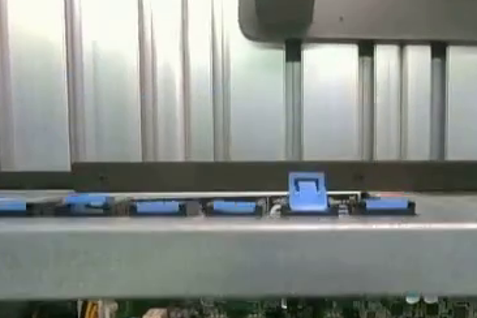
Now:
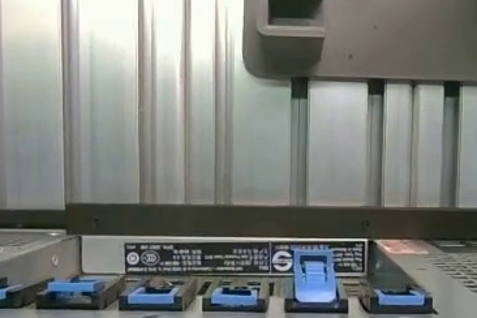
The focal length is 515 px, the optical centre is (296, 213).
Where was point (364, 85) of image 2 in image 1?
[354, 46]
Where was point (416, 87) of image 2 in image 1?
[404, 48]
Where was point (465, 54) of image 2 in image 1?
[451, 14]
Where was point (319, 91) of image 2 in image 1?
[312, 53]
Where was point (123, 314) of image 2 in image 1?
[133, 218]
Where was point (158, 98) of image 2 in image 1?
[158, 62]
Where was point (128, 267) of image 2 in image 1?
hidden
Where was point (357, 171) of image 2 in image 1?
[350, 128]
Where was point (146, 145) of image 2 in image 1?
[147, 107]
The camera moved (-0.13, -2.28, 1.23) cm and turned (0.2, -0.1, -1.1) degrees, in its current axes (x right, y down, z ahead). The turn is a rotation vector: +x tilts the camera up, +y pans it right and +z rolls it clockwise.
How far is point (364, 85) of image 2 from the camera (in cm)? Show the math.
In image 1: (354, 46)
Lens distortion: small
With the camera's turn undone = (354, 46) rotated by (-0.2, 0.1, 1.1) degrees = (358, 49)
Disparity in y = 49 − 85 = -36 px
Pixels from centre = 49 − 213 = -164 px
Depth = (focal length × move down − pixels from centre × move ahead) ÷ disparity = (515 × (-2.28) − (-164) × 1.23) ÷ (-36) = (-1174.2 − (-201.72)) ÷ (-36) = -972.48 ÷ (-36) = 27.0 cm
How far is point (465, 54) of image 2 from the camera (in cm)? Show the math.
In image 1: (451, 14)
Lens distortion: small
With the camera's turn undone = (451, 14) rotated by (-0.2, 0.1, 1.1) degrees = (456, 19)
Disparity in y = 19 − 54 = -35 px
Pixels from centre = 19 − 213 = -194 px
Depth = (focal length × move down − pixels from centre × move ahead) ÷ disparity = (515 × (-2.28) − (-194) × 1.23) ÷ (-35) = (-1174.2 − (-238.62)) ÷ (-35) = -935.58 ÷ (-35) = 26.7 cm
